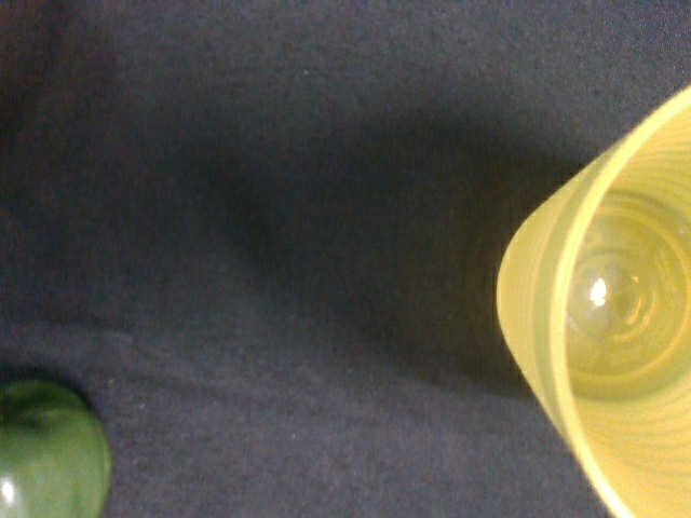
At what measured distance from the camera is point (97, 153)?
172 mm

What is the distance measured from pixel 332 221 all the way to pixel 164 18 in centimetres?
6.8

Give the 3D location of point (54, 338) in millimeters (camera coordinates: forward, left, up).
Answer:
(172, 76, -20)

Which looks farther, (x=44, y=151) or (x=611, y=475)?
(x=44, y=151)

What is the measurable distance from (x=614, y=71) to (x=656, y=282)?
5.5 cm

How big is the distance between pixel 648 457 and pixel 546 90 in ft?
0.300

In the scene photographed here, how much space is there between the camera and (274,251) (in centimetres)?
17.1

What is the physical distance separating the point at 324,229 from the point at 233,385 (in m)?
0.047

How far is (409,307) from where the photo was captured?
17.0cm

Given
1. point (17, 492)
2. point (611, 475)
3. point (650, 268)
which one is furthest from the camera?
point (650, 268)

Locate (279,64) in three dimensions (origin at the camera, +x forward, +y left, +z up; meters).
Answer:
(0.171, 0.018, 0.051)

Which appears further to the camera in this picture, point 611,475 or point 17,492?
point 17,492

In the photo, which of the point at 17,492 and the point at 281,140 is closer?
the point at 17,492

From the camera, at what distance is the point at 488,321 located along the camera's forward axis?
0.559 ft

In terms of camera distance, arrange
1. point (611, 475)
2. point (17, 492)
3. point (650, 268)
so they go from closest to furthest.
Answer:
point (611, 475) → point (17, 492) → point (650, 268)

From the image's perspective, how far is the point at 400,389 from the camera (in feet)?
0.560

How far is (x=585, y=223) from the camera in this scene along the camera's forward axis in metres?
0.086

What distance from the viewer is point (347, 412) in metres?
0.171

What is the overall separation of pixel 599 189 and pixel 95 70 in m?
0.137

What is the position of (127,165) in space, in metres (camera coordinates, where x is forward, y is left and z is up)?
(0.172, 0.057, 0.025)

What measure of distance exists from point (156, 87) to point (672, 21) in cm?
13.4

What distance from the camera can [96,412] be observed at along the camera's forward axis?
17.1cm

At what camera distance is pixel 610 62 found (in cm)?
17.0
